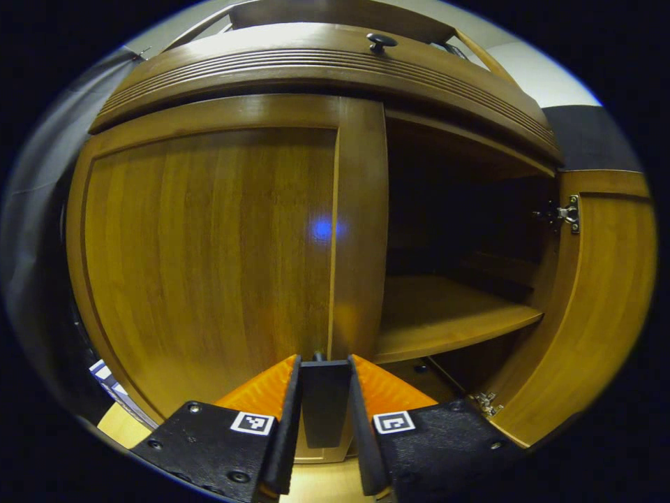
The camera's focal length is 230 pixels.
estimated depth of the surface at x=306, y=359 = 14 cm
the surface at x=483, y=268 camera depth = 32 cm
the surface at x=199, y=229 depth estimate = 12 cm
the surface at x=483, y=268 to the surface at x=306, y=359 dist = 33 cm
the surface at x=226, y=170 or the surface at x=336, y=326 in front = the surface at x=226, y=170
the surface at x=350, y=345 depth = 14 cm
